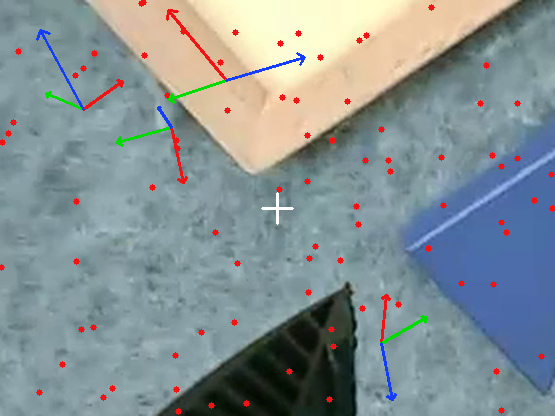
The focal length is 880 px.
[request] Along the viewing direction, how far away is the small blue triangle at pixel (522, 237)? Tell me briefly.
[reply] Roughly 0.152 meters from the viewpoint.
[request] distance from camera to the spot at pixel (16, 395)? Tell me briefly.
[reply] Close to 0.196 meters.
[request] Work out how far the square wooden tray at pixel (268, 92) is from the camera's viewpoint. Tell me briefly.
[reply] It's about 0.150 meters away.
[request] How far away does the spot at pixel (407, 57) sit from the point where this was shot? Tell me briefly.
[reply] That's 0.139 meters.
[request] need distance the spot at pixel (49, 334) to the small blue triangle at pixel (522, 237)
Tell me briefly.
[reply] My estimate is 0.097 meters.
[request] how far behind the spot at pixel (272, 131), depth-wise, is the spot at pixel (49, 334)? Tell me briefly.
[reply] 0.039 meters.
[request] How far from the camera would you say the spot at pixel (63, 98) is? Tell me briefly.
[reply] 0.160 meters from the camera.
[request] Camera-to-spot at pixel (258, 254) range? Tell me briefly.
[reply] It's roughly 0.172 meters from the lens.
